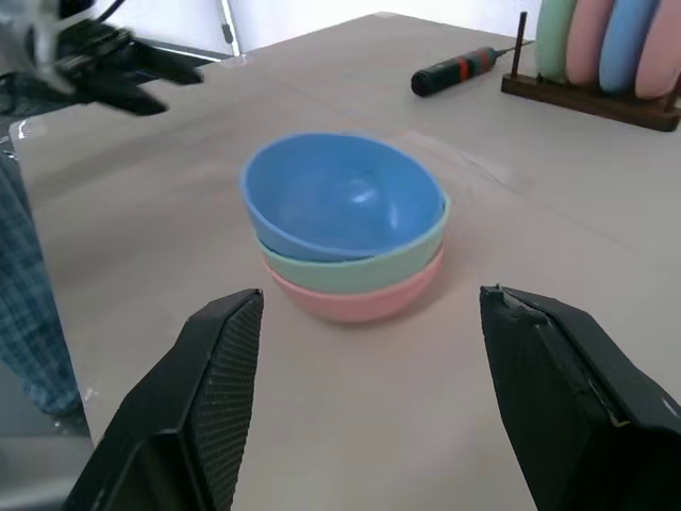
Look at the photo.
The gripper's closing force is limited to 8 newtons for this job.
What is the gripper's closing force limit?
8 newtons
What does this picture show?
It shows a stack of three coloured bowls on a table, seen between the black jaws of a gripper.
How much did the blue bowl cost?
The photo can't tell us the blue bowl's price.
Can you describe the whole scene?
A blue bowl sits tilted on top of a green bowl and a pink bowl on a pale table, with black gripper jaws in the foreground. Behind them are a screwdriver-like tool with a dark handle and a brown rack holding green, pink and blue dishes. At the left are part of another black and grey mechanism and some blue plaid cloth.
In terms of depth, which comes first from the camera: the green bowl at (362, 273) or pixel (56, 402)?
It looks like the green bowl at (362, 273) is nearer.
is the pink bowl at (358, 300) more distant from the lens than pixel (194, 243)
No.
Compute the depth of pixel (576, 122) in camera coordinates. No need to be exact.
It's roughly 19 inches from the lens.
